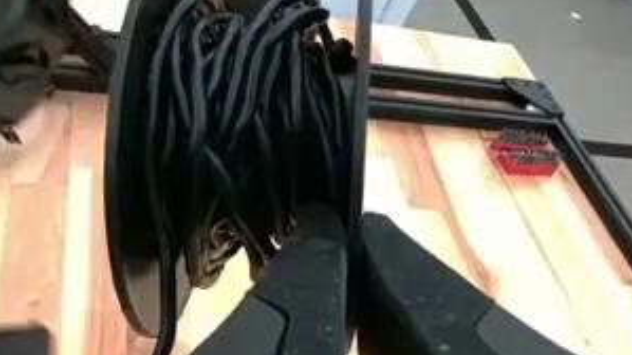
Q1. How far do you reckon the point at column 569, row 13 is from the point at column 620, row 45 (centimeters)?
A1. Just about 25.3 cm.

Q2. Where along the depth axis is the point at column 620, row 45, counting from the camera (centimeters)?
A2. Estimated at 295.3 cm.

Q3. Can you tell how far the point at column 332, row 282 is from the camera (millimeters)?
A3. Roughly 80 mm.

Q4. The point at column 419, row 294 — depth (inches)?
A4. I'd say 3.0 in.

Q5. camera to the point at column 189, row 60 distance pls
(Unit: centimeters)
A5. 12.4 cm or so.

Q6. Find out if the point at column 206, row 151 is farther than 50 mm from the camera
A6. yes

